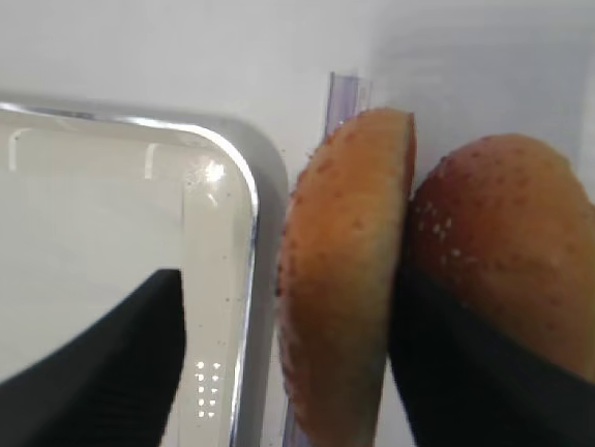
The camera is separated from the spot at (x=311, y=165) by 12 centimetres.
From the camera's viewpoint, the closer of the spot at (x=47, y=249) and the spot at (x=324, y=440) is the spot at (x=324, y=440).
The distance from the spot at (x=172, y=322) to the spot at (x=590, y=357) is 8 centimetres.
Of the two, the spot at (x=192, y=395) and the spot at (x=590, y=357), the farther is the spot at (x=192, y=395).
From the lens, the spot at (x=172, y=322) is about 9 centimetres away.
